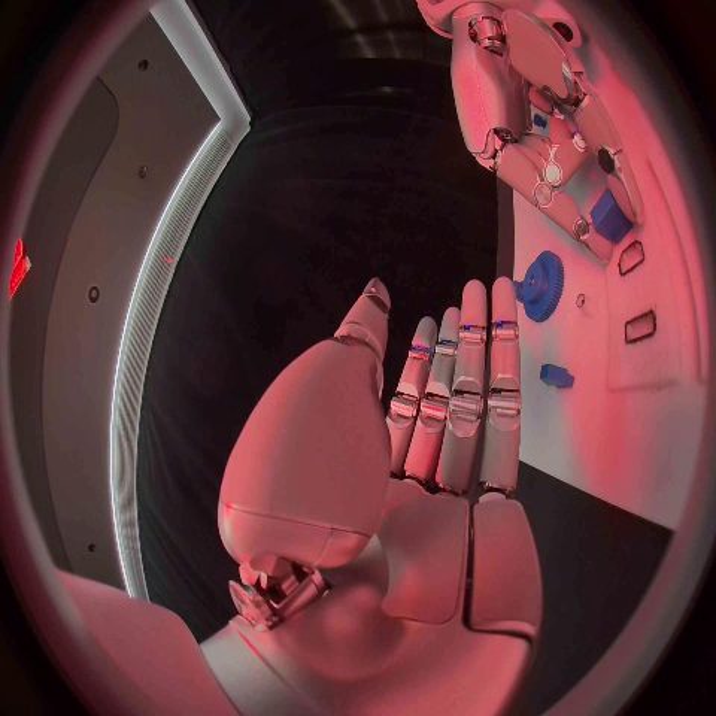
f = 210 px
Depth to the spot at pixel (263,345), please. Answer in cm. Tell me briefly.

Roughly 68.4 cm from the viewpoint.

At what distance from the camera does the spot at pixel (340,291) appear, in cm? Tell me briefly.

63.5 cm from the camera.

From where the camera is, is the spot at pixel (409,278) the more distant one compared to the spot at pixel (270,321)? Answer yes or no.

no

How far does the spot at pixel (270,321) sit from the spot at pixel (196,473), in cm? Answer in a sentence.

It comes to 67.9 cm.

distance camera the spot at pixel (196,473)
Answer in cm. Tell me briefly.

Approximately 68.1 cm.

